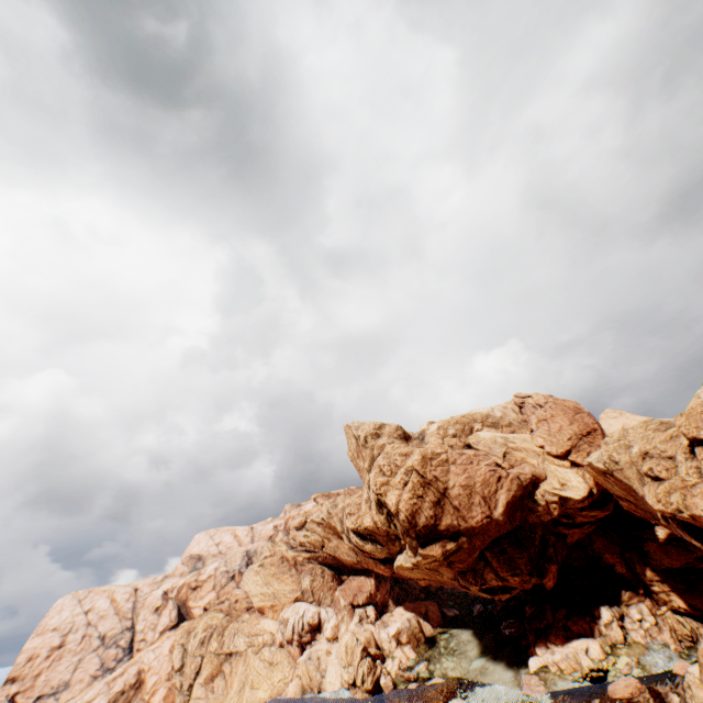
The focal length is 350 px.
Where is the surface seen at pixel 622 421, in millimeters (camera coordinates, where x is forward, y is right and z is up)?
(70562, 54355, -14002)

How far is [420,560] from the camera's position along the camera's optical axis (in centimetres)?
5419

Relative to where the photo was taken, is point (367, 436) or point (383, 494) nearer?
point (383, 494)

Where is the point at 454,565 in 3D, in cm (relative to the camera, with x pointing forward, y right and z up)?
(5381, 1572, -3271)

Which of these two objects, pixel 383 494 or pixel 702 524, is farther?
pixel 383 494

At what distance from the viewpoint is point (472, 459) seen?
54312mm

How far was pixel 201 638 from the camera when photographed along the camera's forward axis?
3147 inches

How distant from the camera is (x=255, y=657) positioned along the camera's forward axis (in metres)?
75.1

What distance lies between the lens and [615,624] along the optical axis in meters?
52.2

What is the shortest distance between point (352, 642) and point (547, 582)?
35.8 meters

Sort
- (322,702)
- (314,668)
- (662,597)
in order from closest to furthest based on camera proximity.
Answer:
(662,597) → (322,702) → (314,668)

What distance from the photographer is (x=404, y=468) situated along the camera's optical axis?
184ft

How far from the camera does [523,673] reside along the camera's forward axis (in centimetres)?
5197

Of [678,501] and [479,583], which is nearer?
[678,501]

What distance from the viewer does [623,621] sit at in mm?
53844

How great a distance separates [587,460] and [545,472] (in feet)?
22.9

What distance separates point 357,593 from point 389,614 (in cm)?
767

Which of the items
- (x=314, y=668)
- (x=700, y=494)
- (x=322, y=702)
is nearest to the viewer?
(x=700, y=494)

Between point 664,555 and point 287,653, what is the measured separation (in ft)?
246

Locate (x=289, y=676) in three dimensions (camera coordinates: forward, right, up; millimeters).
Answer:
(72188, -12746, -66661)

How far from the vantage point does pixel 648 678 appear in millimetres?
45062

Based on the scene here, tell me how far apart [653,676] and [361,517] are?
46531 millimetres

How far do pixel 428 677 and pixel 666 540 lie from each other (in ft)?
148
